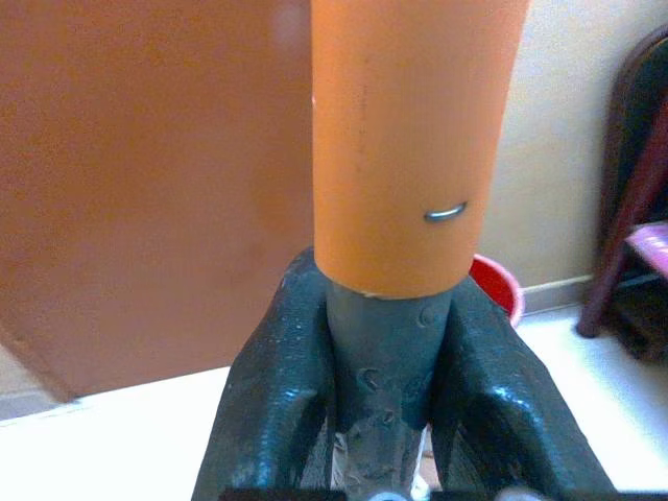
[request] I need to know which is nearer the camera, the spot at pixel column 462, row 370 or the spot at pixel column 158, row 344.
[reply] The spot at pixel column 462, row 370
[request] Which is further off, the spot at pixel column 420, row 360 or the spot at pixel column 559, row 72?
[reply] The spot at pixel column 559, row 72
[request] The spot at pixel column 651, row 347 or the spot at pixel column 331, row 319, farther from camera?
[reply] The spot at pixel column 651, row 347
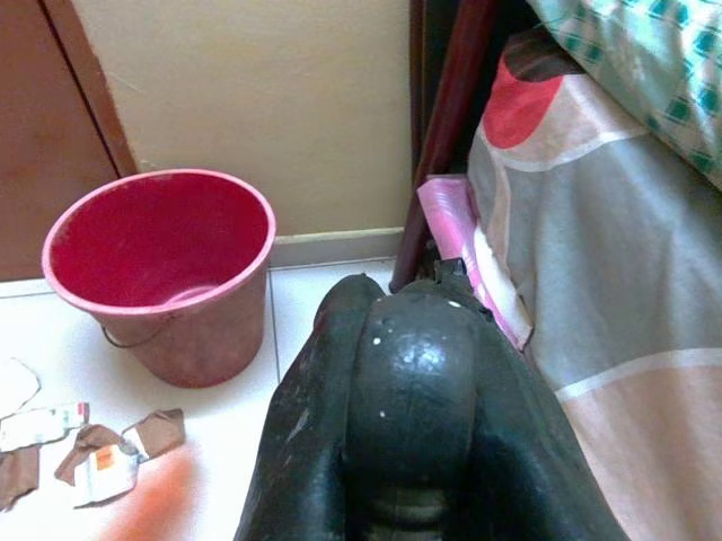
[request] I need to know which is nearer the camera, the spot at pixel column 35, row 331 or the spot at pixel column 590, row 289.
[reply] The spot at pixel column 590, row 289
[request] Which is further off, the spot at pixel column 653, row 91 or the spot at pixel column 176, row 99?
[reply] The spot at pixel column 176, row 99
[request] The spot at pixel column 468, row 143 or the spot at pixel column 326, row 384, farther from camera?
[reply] The spot at pixel column 468, row 143
